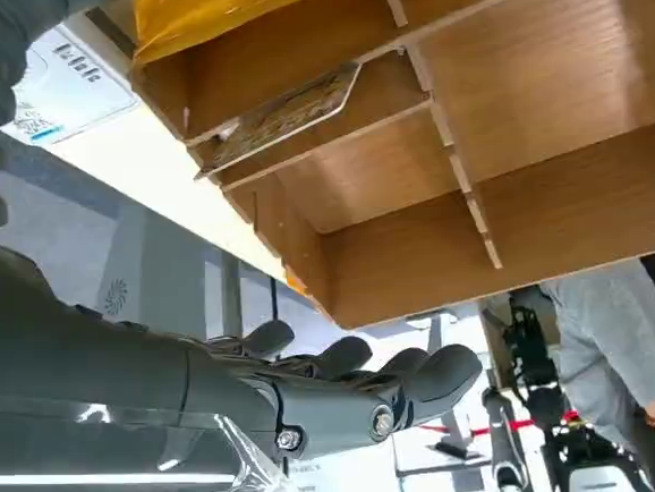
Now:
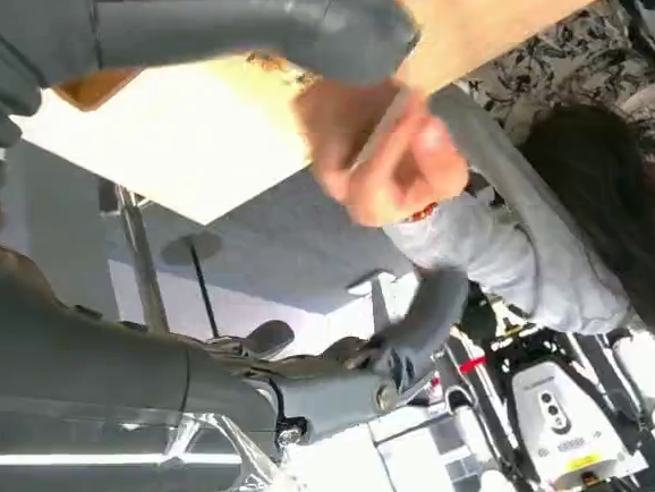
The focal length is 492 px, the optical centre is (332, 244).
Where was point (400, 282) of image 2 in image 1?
[459, 325]
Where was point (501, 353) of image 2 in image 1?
[561, 439]
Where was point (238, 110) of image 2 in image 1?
hidden
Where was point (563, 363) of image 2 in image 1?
[629, 470]
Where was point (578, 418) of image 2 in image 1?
out of view
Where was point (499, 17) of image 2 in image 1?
out of view
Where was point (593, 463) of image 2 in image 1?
out of view
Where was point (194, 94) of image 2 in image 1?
hidden
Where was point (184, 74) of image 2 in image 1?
hidden
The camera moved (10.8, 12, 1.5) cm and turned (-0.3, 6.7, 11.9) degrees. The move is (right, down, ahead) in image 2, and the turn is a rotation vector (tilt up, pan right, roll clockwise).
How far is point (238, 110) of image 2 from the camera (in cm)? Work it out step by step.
Match in image 1: hidden, so can't triangulate
Depth by eye ≈ 50.8 cm
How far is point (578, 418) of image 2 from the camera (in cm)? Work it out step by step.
Match in image 1: out of view, so can't triangulate
Depth by eye ≈ 149.1 cm
